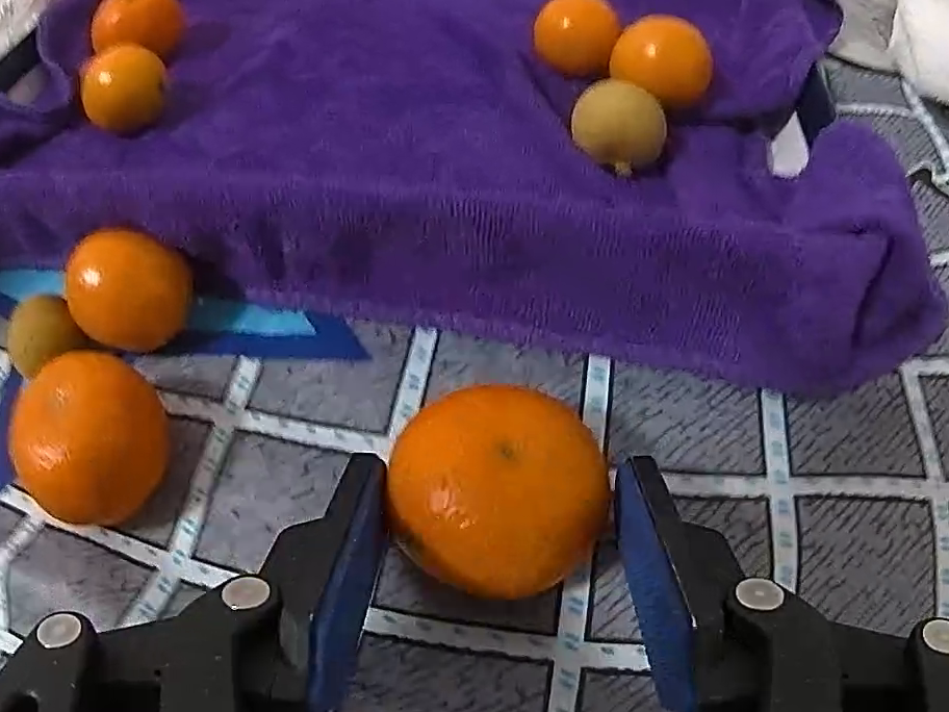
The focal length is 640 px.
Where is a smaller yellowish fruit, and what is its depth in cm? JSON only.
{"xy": [619, 124], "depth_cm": 17.4}
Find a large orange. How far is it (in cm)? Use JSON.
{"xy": [127, 283], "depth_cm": 13.9}
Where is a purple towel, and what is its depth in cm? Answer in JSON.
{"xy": [359, 143], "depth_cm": 19.9}
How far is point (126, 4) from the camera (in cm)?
21.5
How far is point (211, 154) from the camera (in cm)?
19.8
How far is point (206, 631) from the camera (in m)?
0.066
